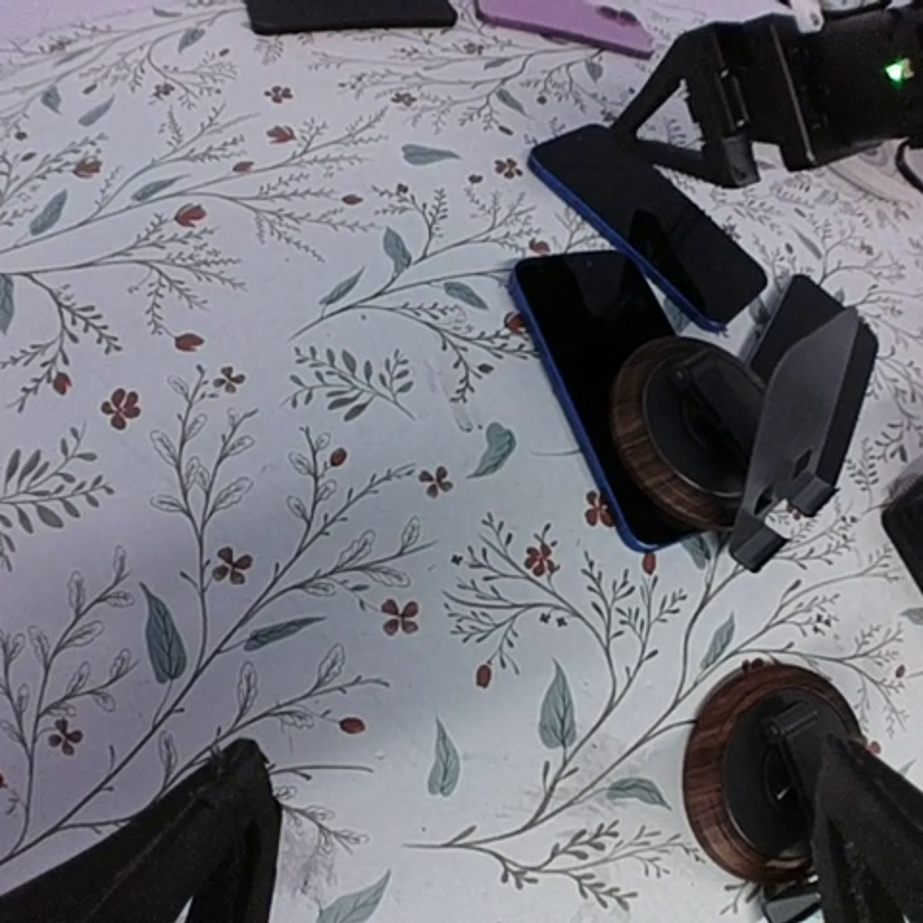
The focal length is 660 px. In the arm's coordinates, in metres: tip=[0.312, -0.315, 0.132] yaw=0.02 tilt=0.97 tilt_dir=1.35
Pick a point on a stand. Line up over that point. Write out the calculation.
Stand: pixel (725, 772)
Going straight down, the gripper lands at: (422, 774)
Gap right in the image ≈ 0.111 m
Gap up in the image ≈ -0.002 m
Image right, in the arm's axes = (cos(yaw), sin(yaw)) = (cos(0.02), sin(0.02)) = (1.000, 0.020)
Image up, in the arm's axes = (-sin(yaw), cos(yaw)) = (-0.020, 1.000)
Move = gap right × image right + gap up × image up = 0.111 × (1.000, 0.020) + (-0.002) × (-0.020, 1.000) = (0.111, 0.000) m
New position = tip + move = (0.312, -0.315) + (0.111, 0.000) = (0.423, -0.315) m
Distance to move = √(0.111² + 0.000²) = 0.111 m
Lined up already (within 0.02 m)? 0.111 ≥ 0.02, so no
